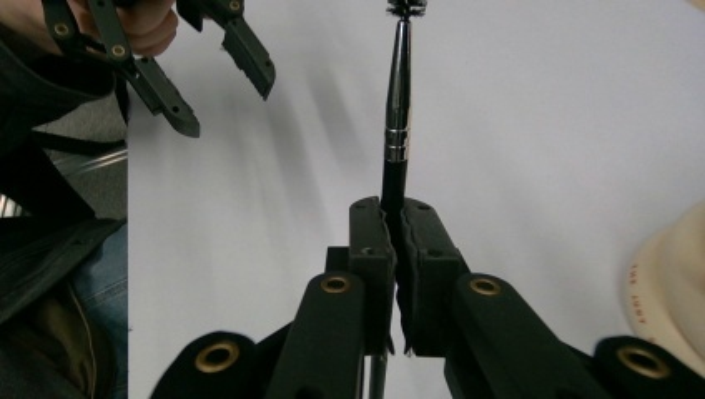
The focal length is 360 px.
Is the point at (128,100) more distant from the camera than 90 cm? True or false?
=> False.
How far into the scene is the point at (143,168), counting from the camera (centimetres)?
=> 31.0 cm.
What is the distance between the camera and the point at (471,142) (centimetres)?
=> 26.9 cm.
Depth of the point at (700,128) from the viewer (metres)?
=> 0.246 m.
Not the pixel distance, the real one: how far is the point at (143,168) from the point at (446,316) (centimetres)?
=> 31.1 cm.
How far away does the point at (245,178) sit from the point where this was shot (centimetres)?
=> 28.6 cm.
